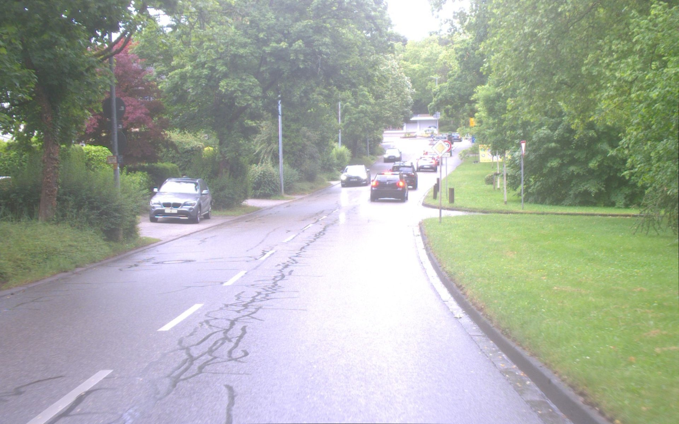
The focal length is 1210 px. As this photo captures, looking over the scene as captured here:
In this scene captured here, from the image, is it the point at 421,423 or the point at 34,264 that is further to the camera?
the point at 34,264

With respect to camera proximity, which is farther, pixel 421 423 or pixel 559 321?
pixel 559 321

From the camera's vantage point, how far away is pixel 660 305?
13.3m

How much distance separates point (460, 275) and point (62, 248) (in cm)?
869

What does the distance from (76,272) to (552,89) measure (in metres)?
18.5

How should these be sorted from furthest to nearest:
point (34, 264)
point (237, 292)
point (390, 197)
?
1. point (390, 197)
2. point (34, 264)
3. point (237, 292)

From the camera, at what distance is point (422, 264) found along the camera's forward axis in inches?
977

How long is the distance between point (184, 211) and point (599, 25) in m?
15.6

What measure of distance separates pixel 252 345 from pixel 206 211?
102 ft

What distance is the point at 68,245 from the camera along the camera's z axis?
24.4 meters

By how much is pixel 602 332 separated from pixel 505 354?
998 millimetres

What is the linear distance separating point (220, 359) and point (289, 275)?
33.8 feet

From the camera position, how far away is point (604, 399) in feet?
26.3

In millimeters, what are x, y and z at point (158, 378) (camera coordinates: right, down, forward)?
(-1475, 1404, 9987)

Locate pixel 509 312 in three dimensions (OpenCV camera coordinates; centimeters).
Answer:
(189, 114, 1329)

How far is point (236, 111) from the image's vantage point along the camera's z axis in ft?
169

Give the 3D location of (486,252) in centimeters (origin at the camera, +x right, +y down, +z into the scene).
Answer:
(308, 91, 2497)

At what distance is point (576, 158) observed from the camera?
186ft

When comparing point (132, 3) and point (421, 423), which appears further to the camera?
point (132, 3)

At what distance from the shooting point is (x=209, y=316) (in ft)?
48.7

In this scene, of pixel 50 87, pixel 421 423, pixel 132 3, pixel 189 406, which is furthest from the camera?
pixel 50 87

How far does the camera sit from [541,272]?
1988cm

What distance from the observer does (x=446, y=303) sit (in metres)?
17.4
